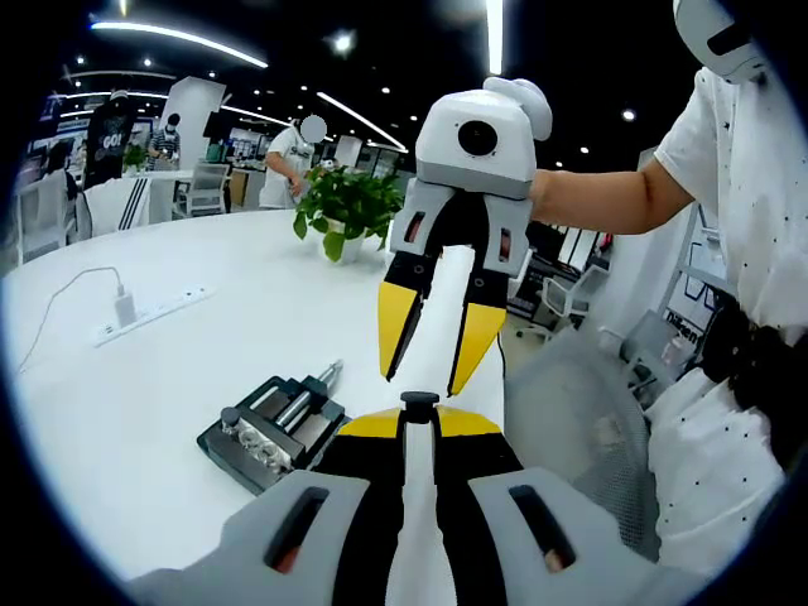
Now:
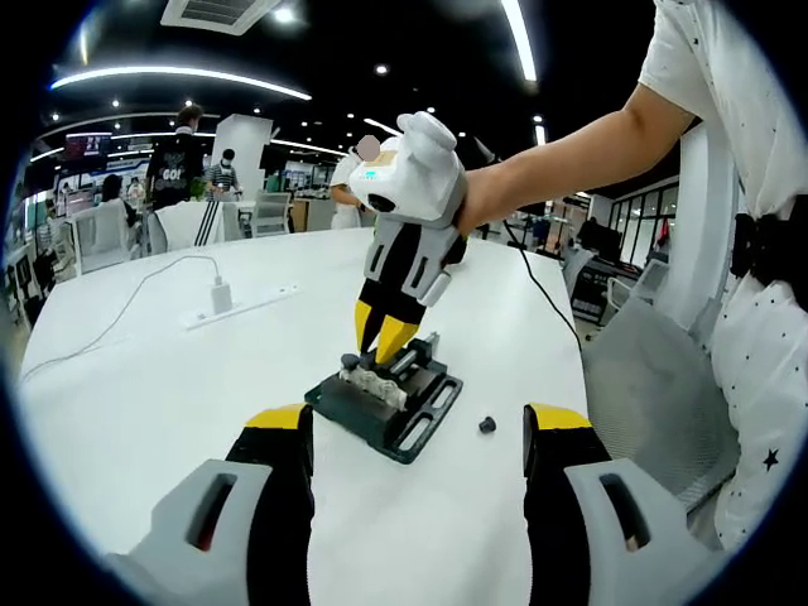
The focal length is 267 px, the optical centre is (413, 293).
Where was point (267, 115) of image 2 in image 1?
[221, 80]
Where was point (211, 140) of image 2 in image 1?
[163, 102]
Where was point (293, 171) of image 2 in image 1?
[240, 139]
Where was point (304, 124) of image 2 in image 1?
[257, 92]
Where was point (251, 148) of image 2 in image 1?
[199, 114]
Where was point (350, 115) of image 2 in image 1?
[303, 87]
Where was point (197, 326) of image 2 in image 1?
[104, 341]
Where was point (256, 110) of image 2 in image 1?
[212, 74]
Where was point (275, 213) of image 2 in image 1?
[212, 186]
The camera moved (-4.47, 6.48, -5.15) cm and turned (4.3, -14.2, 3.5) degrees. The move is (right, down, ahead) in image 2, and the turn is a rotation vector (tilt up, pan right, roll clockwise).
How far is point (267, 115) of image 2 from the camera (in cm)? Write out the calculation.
Same point in image 1: (221, 80)
Lens distortion: too large to triangulate
Depth ≈ 427.0 cm
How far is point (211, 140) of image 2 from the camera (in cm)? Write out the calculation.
Same point in image 1: (163, 102)
Lens distortion: too large to triangulate
Depth ≈ 416.2 cm
